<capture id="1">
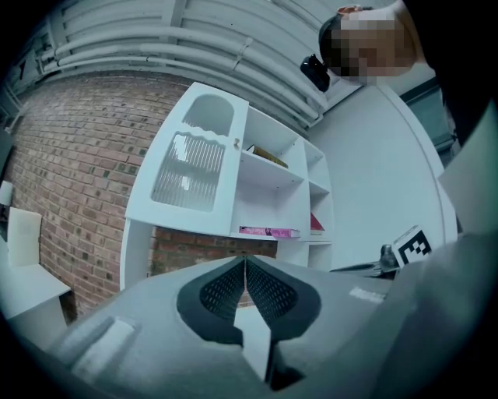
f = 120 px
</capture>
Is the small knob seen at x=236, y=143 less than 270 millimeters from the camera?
No.
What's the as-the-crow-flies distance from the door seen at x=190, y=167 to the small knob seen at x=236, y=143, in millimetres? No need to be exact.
~195 millimeters.
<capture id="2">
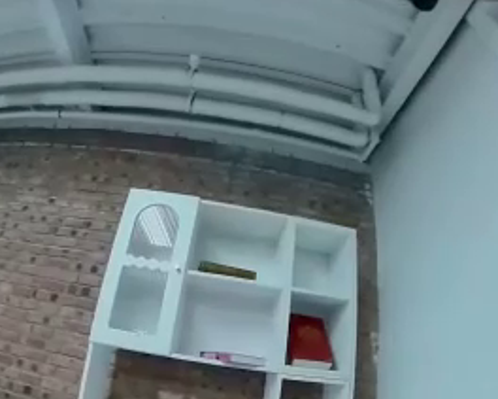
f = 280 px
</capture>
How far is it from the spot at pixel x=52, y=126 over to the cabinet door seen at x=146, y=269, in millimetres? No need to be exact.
~1448 millimeters.
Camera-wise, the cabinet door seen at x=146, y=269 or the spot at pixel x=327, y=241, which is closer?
The cabinet door seen at x=146, y=269.
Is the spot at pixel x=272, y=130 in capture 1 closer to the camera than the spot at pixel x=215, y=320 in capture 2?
Yes.
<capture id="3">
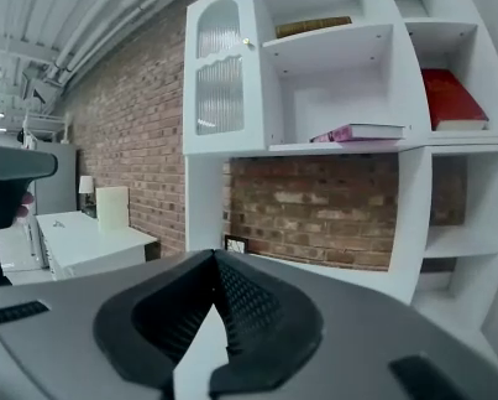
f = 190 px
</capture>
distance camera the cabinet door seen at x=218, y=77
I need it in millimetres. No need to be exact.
~509 millimeters.
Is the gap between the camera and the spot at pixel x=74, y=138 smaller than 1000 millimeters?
No.
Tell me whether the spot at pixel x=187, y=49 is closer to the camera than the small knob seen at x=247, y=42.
No.
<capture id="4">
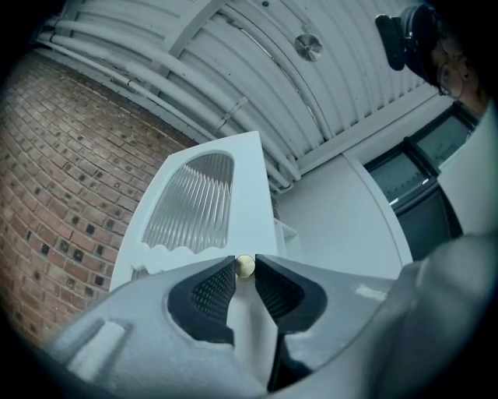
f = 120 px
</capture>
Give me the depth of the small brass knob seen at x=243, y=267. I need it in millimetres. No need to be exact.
~106 millimeters.
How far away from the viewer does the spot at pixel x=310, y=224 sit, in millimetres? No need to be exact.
~1173 millimeters.
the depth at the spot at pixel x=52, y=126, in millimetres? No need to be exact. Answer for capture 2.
~1763 millimeters.
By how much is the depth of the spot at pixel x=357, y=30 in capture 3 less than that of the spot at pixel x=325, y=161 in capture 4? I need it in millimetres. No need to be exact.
982 millimeters.
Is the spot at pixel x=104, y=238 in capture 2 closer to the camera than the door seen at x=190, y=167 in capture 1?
No.
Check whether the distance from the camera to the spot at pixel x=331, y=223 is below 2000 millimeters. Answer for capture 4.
Yes.
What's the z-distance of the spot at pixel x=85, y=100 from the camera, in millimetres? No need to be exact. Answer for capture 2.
~1547 millimeters.
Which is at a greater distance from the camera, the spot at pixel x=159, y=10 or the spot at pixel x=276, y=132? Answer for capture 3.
The spot at pixel x=159, y=10.
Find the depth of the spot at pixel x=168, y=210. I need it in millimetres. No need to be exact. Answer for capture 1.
~280 millimeters.
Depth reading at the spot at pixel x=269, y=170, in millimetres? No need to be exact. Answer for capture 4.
~1164 millimeters.
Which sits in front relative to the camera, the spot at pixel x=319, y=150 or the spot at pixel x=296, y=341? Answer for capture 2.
The spot at pixel x=296, y=341.
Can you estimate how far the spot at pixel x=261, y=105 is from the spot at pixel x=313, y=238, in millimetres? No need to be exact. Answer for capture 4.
~1461 millimeters.
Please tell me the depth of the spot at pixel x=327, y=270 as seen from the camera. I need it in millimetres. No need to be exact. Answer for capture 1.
~586 millimeters.
